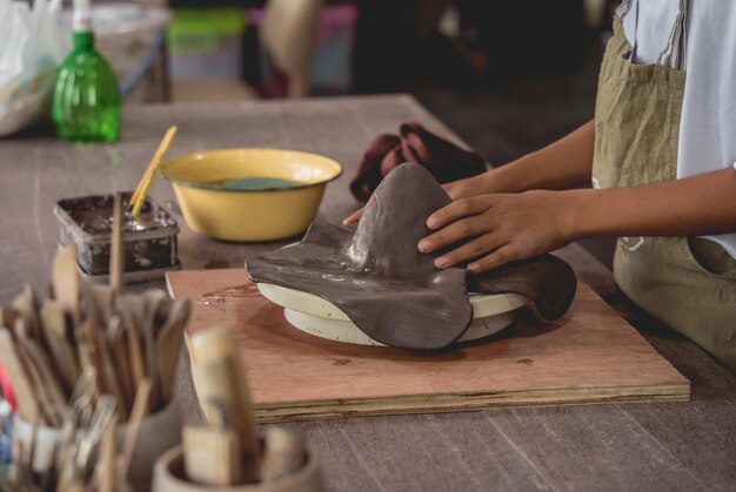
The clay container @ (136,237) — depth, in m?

2.029

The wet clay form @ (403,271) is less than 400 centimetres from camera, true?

yes

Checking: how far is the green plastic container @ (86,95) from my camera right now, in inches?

104.0

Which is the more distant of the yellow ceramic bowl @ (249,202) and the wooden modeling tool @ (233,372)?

yellow ceramic bowl

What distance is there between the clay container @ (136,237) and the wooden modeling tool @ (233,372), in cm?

74.4

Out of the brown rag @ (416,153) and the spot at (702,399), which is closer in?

spot at (702,399)

